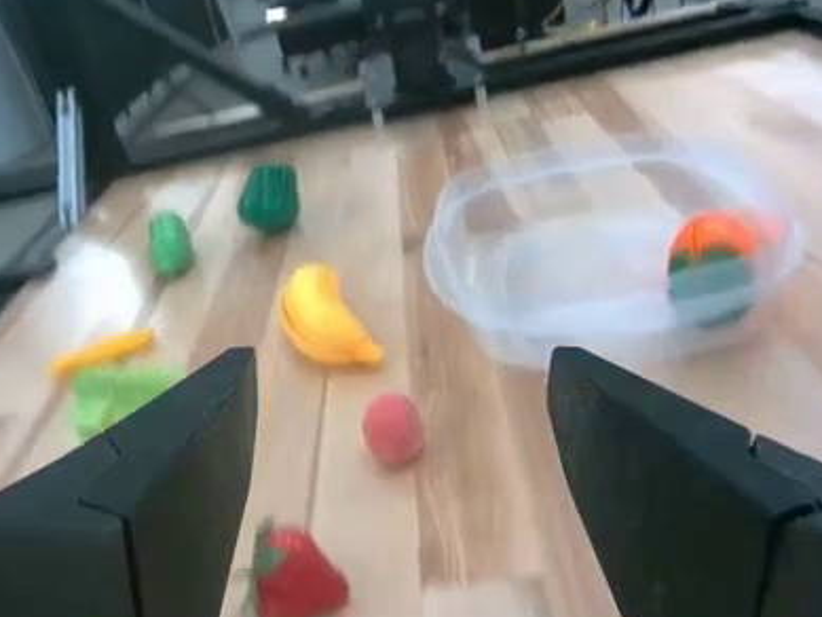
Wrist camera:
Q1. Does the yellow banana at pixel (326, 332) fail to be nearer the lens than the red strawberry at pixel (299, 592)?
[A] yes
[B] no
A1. A

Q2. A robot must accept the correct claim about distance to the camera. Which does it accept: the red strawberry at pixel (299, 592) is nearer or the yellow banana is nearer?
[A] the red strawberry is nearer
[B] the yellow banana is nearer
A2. A

